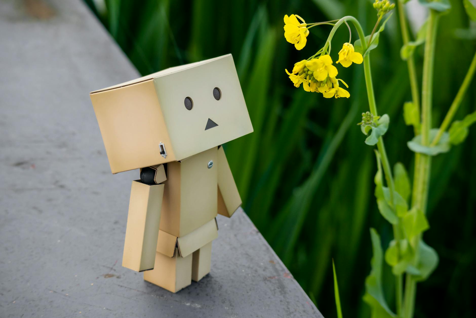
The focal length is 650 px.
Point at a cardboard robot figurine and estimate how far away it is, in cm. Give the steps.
Pixel: (174, 163)
Endpoints: (168, 289), (180, 66)
Span in pixels = sqrt((180 - 168)^2 + (289 - 66)^2) = 223 px
Actual span ≈ 13.8 cm
Distance from the camera = focal length * actual span / span in pixels = 650 * 13.8 / 223 = 40.2 cm
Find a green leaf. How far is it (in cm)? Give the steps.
Pixel: (376, 281)
Endpoints: (372, 228), (378, 317)
Span in pixels = sqrt((378 - 372)^2 + (317 - 228)^2) = 89 px
Actual span ≈ 4.5 cm
Distance from the camera = focal length * actual span / span in pixels = 650 * 4.5 / 89 = 32.9 cm
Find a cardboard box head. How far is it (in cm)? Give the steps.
Pixel: (172, 114)
Endpoints: (102, 134), (241, 93)
Span in pixels = sqrt((241 - 102)^2 + (134 - 93)^2) = 145 px
Actual span ≈ 8.8 cm
Distance from the camera = focal length * actual span / span in pixels = 650 * 8.8 / 145 = 39.4 cm
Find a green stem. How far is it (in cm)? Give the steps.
Pixel: (373, 111)
Endpoints: (347, 16), (400, 309)
Span in pixels = sqrt((400 - 347)^2 + (309 - 16)^2) = 298 px
Actual span ≈ 14.9 cm
Distance from the camera = focal length * actual span / span in pixels = 650 * 14.9 / 298 = 32.5 cm
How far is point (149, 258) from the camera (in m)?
0.402
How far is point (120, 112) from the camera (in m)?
0.394
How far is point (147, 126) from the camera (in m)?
0.388
